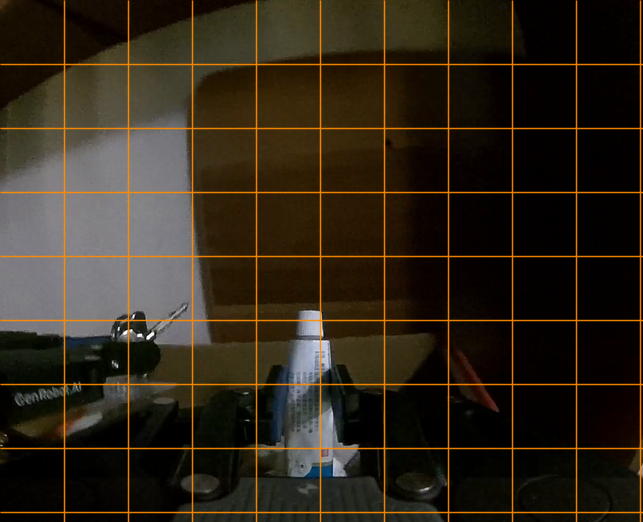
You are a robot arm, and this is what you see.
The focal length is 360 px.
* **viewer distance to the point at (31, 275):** 38.4 centimeters.
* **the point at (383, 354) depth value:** 30.5 centimeters.
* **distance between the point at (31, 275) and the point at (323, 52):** 46.0 centimeters.
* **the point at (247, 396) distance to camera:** 9.4 centimeters.
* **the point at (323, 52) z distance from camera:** 29.0 centimeters.
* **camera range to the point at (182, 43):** 30.6 centimeters.
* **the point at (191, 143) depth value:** 32.4 centimeters.
